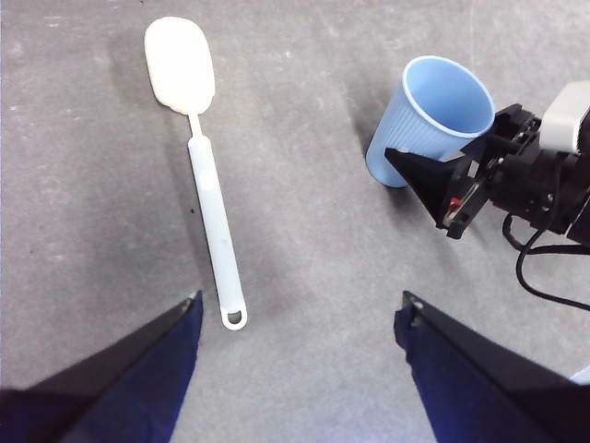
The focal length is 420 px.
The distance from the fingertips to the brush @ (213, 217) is 235 millimetres.
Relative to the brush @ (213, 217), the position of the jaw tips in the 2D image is lower.
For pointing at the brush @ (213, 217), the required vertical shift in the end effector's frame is down.
